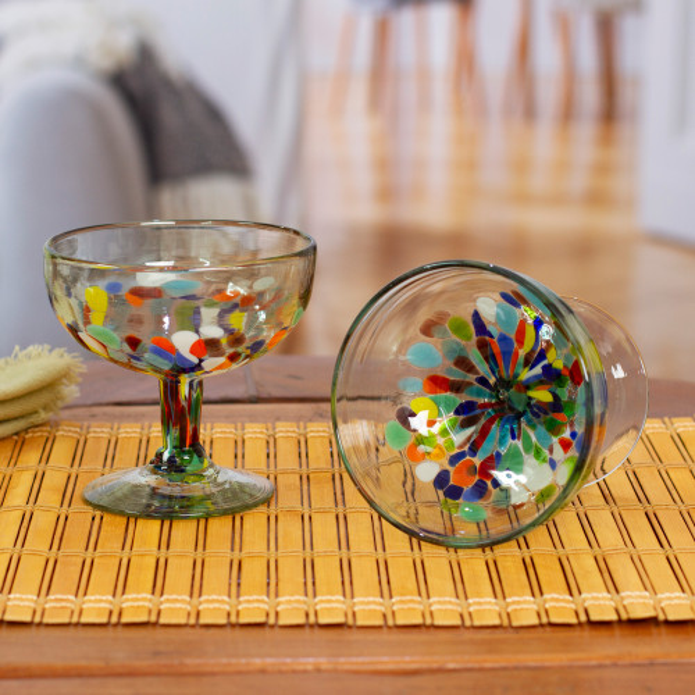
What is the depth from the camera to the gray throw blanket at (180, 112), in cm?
169.4
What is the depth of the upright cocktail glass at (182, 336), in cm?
69.7
